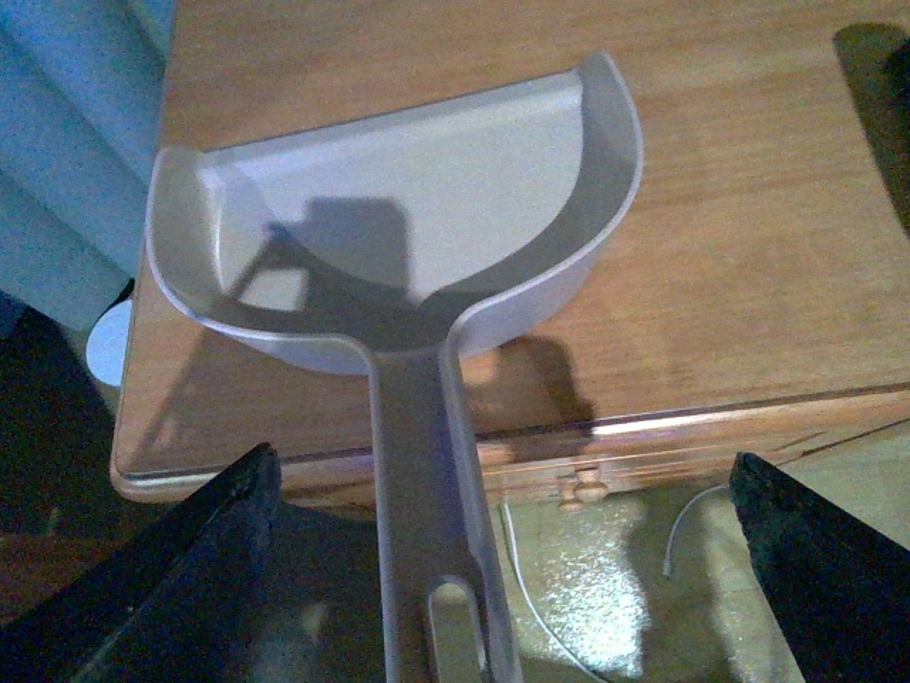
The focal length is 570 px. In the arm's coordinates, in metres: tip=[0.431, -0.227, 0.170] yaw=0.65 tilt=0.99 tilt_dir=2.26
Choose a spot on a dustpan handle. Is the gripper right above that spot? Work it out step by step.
Dustpan handle: at (428, 541)
Spot straight below the gripper: (494, 523)
Gap right in the image ≈ -0.019 m
Gap up in the image ≈ -0.003 m
Image right, in the arm's axes = (cos(yaw), sin(yaw)) = (cos(0.65), sin(0.65)) = (0.796, 0.605)
Image up, in the arm's axes = (-sin(yaw), cos(yaw)) = (-0.605, 0.796)
Move = gap right × image right + gap up × image up = -0.019 × (0.796, 0.605) + (-0.003) × (-0.605, 0.796) = (-0.013, -0.014) m
Goal = tip + move = (0.431, -0.227) + (-0.013, -0.014) = (0.418, -0.241) m
Distance to move = √((-0.013)² + (-0.014)²) = 0.019 m
Lined up (within 0.02 m)? 0.019 < 0.02, so yes
